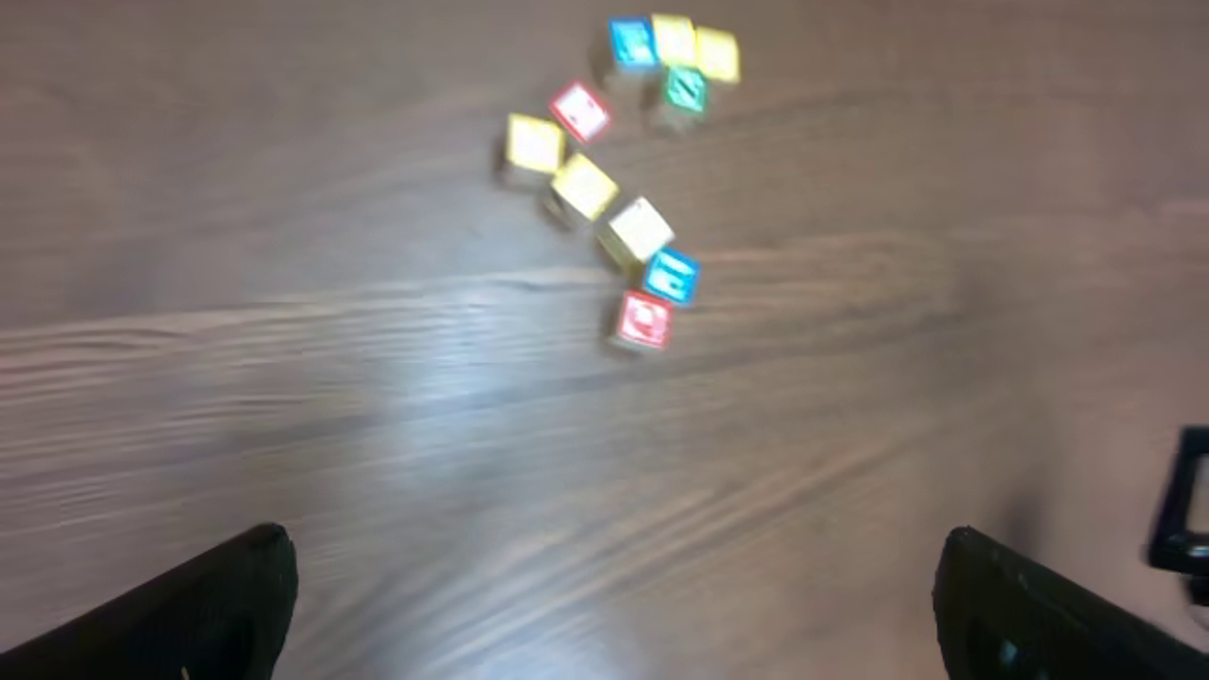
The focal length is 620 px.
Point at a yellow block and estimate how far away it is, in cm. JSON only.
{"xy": [586, 187], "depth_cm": 37.6}
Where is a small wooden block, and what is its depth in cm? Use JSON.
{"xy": [645, 320], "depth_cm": 38.3}
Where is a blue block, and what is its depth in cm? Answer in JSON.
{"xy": [669, 280], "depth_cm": 38.9}
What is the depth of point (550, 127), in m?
0.372
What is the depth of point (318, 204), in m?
0.352
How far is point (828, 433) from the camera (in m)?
0.455
